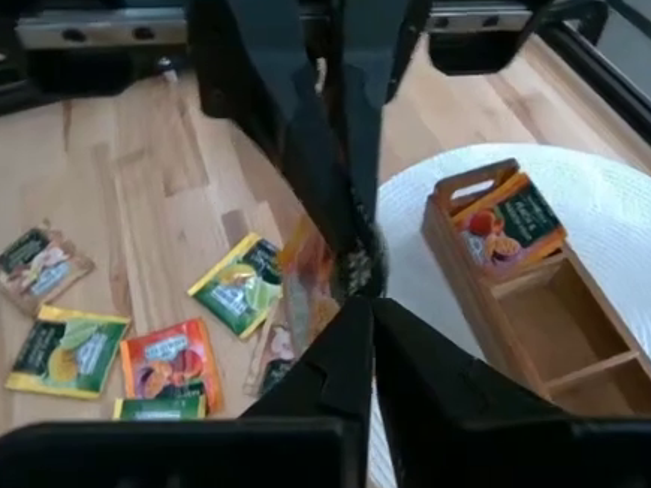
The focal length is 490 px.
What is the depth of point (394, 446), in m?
0.085
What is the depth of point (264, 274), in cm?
40.1
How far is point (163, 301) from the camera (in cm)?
39.3
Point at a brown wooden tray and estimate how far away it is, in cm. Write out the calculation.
Pixel: (554, 337)
Edges: (484, 350), (591, 277)
Size in the image = √((591 - 484)² + (350 - 277)²) = 130 px
Actual size ≈ 9.0 cm
Depth = focal length · actual size / size in the image = 490 · 9.0 / 130 = 33.9 cm
